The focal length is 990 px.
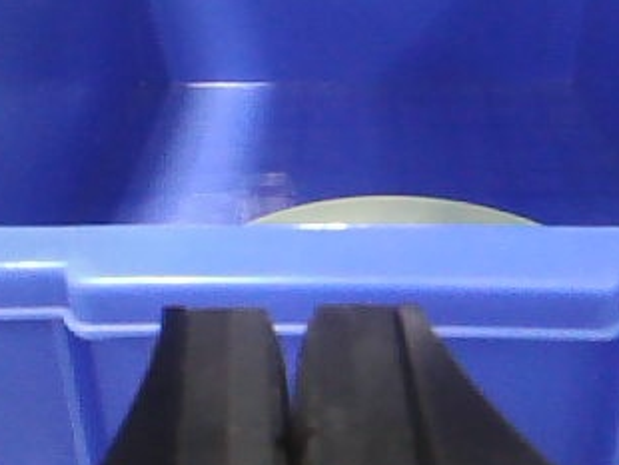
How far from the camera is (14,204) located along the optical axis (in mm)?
453

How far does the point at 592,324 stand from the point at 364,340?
132 millimetres

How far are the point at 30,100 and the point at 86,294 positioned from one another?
27.4cm

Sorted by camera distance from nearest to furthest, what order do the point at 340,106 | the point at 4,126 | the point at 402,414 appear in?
the point at 402,414, the point at 4,126, the point at 340,106

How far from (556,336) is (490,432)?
14.1 cm

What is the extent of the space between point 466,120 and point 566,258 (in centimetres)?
41.8

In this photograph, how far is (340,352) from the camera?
10.3 centimetres

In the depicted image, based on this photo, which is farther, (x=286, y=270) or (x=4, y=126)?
(x=4, y=126)

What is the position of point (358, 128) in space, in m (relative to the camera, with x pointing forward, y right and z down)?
(0.632, 0.031, -0.066)

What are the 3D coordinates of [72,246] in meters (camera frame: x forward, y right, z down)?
(0.234, -0.055, 0.003)

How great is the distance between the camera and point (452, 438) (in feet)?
0.288

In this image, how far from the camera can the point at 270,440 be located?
0.090 m

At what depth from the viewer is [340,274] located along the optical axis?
0.222 meters

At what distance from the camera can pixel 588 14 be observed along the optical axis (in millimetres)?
629

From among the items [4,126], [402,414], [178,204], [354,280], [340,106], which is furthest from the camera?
[340,106]

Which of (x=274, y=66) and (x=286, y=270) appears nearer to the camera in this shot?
(x=286, y=270)

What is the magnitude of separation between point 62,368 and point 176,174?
0.351 metres

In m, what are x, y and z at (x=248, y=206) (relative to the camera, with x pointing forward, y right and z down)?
(0.561, -0.034, -0.015)

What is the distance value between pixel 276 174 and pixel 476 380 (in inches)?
14.01

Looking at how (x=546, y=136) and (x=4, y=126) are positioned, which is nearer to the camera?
(x=4, y=126)

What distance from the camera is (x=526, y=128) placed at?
621 mm

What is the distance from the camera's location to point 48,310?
0.234 meters

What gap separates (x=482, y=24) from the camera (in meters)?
0.655
